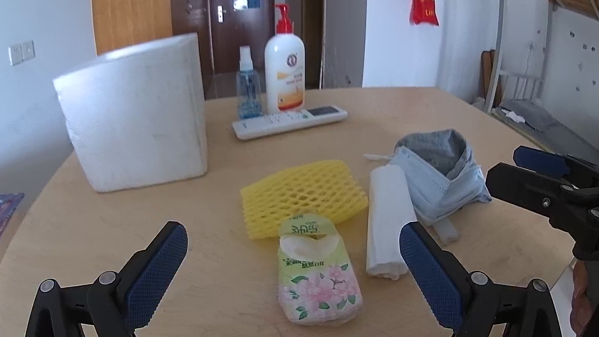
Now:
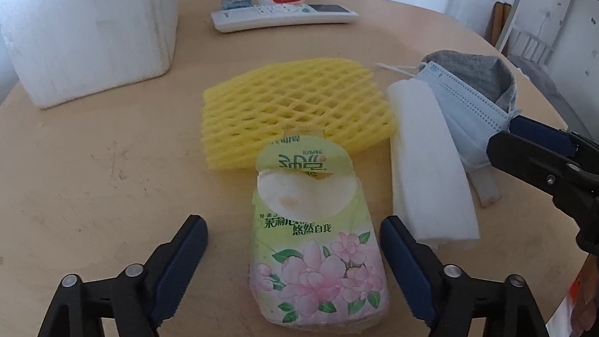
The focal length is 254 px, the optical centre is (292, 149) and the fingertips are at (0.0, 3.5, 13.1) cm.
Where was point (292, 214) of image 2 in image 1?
[301, 257]
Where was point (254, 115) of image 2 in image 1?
[275, 204]
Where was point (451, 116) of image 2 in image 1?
[415, 187]
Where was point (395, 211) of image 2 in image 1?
[367, 254]
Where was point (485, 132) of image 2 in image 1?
[436, 196]
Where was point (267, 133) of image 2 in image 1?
[284, 215]
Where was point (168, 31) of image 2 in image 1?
[204, 141]
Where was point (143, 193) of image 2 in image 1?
[203, 255]
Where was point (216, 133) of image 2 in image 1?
[252, 216]
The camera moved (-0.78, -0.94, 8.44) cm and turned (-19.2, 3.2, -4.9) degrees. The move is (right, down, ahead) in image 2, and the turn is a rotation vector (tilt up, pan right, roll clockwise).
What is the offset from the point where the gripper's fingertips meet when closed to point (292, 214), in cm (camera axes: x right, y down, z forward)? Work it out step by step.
Same point in image 1: (301, 257)
Lens distortion: too large to triangulate
Depth by eye ≈ 10.3 cm
Right of the camera = (x − centre x) × depth / focal length = (292 − 292) × 10.3 / 254 = 0.0 cm
Down from the camera = (y − centre y) × depth / focal length = (214 − 149) × 10.3 / 254 = 2.6 cm
Offset = (right, down, depth) − fingertips = (0.0, 2.6, 10.3) − (0.0, 3.5, 13.1) = (0.0, -0.9, -2.8) cm
Between the fingers? maybe
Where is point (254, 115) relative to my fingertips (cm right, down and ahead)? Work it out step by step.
Same point in image 1: (275, 204)
Lens distortion: small
Corrected for the turn = (275, 204) rotated by (19.2, -3.2, 4.9) degrees = (260, 116)
Parallax in x = 260 − 254 = 6 px, too small to triangulate
Depth by eye ≈ 13.0 cm
Right of the camera = (x − centre x) × depth / focal length = (254 − 292) × 13.0 / 254 = -1.9 cm
Down from the camera = (y − centre y) × depth / focal length = (115 − 149) × 13.0 / 254 = -1.7 cm
Offset = (right, down, depth) − fingertips = (-1.9, -1.7, 13.0) − (0.0, 3.5, 13.1) = (-1.9, -5.2, -0.1) cm
Between the fingers? no
